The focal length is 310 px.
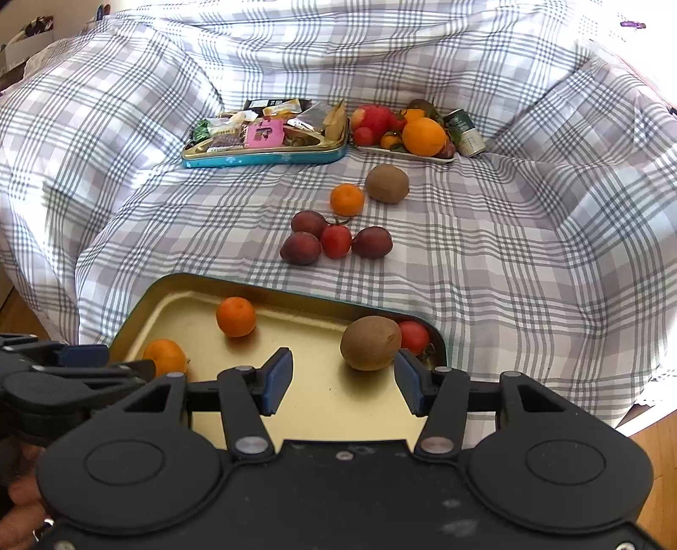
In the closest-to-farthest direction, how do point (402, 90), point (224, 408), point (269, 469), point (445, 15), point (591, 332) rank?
point (269, 469) → point (224, 408) → point (591, 332) → point (445, 15) → point (402, 90)

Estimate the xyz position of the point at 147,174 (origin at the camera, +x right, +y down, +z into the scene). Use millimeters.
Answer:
(-370, -189, 480)

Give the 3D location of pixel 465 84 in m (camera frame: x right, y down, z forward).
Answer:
(0.230, -0.373, 0.501)

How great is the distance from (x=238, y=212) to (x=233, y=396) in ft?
1.219

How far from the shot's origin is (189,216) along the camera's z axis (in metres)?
0.401

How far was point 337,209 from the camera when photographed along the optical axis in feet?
1.285

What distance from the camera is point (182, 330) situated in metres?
0.296

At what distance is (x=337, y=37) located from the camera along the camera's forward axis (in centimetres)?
48.1

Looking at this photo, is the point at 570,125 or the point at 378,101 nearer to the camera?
the point at 570,125

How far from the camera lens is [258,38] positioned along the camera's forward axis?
1.610ft

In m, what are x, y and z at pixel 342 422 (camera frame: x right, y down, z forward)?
(-0.004, 0.124, 0.251)

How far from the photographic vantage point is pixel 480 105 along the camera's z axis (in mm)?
519

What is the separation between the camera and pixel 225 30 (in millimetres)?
468

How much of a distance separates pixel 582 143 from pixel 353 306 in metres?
0.400

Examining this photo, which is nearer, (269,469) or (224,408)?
(269,469)

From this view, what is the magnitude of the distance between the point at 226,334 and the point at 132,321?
4.09 inches

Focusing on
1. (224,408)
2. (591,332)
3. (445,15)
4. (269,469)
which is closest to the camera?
(269,469)

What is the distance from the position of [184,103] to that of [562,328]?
0.751m

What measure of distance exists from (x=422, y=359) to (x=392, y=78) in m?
0.540

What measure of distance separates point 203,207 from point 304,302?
0.232m

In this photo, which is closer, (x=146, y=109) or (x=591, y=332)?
(x=591, y=332)

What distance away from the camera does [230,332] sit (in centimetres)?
28.3

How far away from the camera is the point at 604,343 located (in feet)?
0.876
